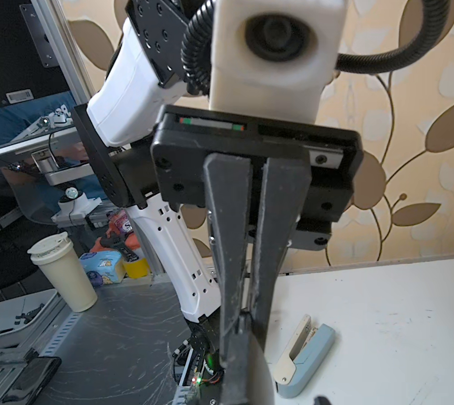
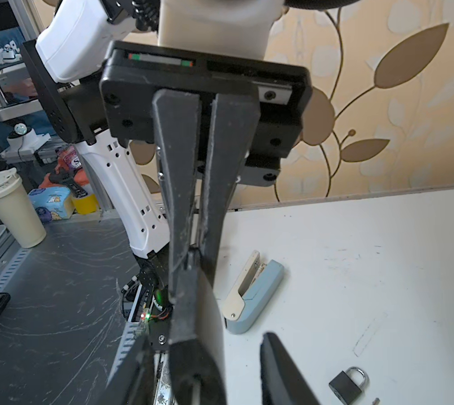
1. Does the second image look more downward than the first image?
yes
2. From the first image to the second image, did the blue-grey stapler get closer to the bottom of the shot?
no
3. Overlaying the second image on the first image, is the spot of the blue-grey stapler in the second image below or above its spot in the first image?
above
